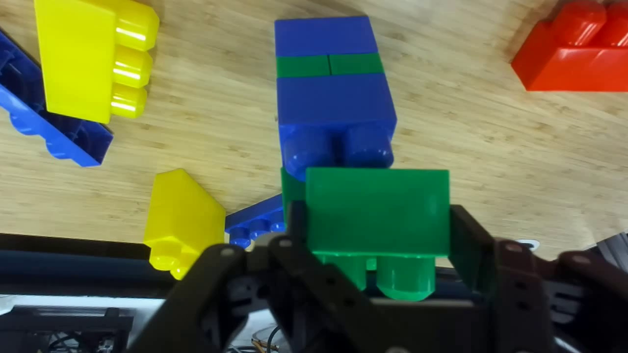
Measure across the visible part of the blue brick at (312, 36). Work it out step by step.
Physical size ≈ 6.2 cm
Opposite edges: (275, 38), (373, 34)
Size in pixels = √((373 - 275)² + (38 - 34)²) = 98 px
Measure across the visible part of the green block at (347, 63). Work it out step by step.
Physical size ≈ 3.0 cm
Opposite edges: (329, 65), (381, 62)
Size in pixels = √((381 - 329)² + (65 - 62)²) = 52 px
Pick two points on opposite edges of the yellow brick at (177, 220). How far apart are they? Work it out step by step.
Physical size ≈ 8.5 cm
Opposite edges: (151, 249), (206, 191)
Size in pixels = √((206 - 151)² + (249 - 191)²) = 80 px
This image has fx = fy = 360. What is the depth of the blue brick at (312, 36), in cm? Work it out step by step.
Distance from the camera = focal length × physical size / size in pixels = 360 × 6.2 / 98 = 22.8 cm
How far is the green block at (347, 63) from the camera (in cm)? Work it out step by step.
Distance from the camera = focal length × physical size / size in pixels = 360 × 3.0 / 52 = 20.8 cm
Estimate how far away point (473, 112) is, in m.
0.330
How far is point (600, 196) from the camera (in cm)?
48.7
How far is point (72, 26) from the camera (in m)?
0.200
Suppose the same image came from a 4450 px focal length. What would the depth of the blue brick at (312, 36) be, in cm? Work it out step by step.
Distance from the camera = focal length × physical size / size in pixels = 4450 × 6.2 / 98 = 281.5 cm
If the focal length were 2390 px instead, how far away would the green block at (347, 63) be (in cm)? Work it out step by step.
Distance from the camera = focal length × physical size / size in pixels = 2390 × 3.0 / 52 = 137.9 cm
